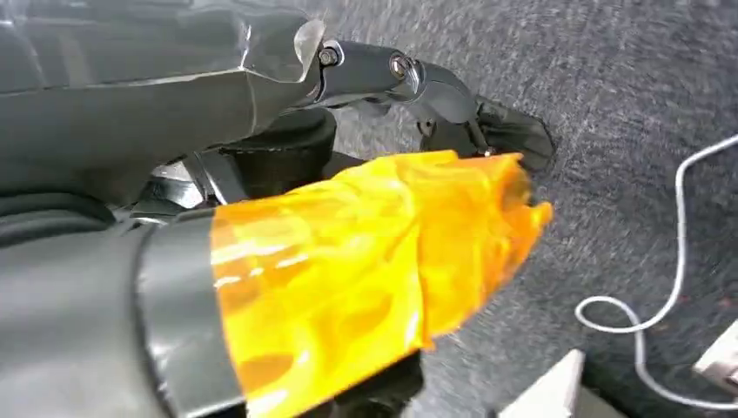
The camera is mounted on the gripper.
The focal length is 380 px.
lens-to-surface at (x=651, y=257) distance (centimetres) ... 38.1
camera depth of the surface at (x=674, y=347) (centimetres) ... 39.1
the surface at (x=706, y=139) distance from viewpoint (centimetres) ... 33.0
foreground pick, the surface at (x=665, y=160) vs the surface at (x=557, y=353) ... surface at (x=665, y=160)
distance the surface at (x=651, y=257) to the surface at (x=582, y=113) (centimetres) ... 16.2
distance from the surface at (x=557, y=353) to the surface at (x=665, y=160) (centimetres) ... 26.3
estimated depth of the surface at (x=526, y=87) (centimetres) ... 40.9
